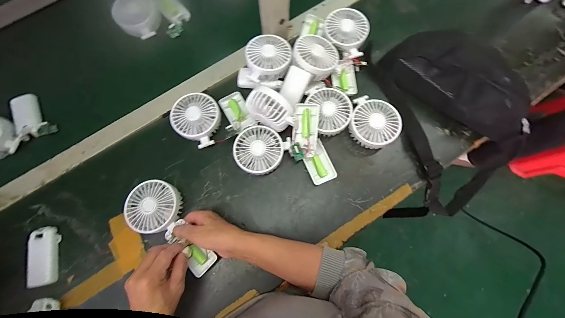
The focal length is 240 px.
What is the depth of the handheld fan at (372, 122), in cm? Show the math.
Endpoints: (348, 124), (402, 124)
Physical span ≈ 10.2 cm
Span in the image = 402 − 348 = 54 px
Depth = focal length × physical span ÷ span in the image = 240 × 10.2 ÷ 54 = 45.3 cm
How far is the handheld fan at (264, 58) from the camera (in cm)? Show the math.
Endpoints: (244, 54), (292, 54)
Physical span ≈ 9.5 cm
Span in the image = 292 − 244 = 48 px
Depth = focal length × physical span ÷ span in the image = 240 × 9.5 ÷ 48 = 47.5 cm
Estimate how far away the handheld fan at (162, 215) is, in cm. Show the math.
Endpoints: (129, 192), (217, 257)
Physical span ≈ 18.8 cm
Span in the image = √((217 − 129)² + (257 − 192)²) = 109 px
Depth = focal length × physical span ÷ span in the image = 240 × 18.8 ÷ 109 = 41.4 cm
